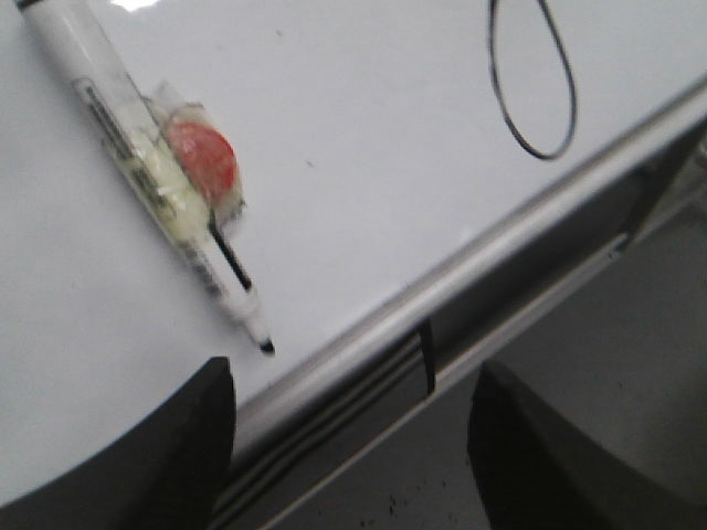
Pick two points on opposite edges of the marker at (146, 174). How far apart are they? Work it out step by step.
Actual span ≈ 1.5 cm
Edge pixels: (130, 185), (174, 157)
Span in the image = √((174 − 130)² + (185 − 157)²) = 52 px
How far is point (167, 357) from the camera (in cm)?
20.2
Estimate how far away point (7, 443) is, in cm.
18.9
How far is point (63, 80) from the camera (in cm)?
15.7
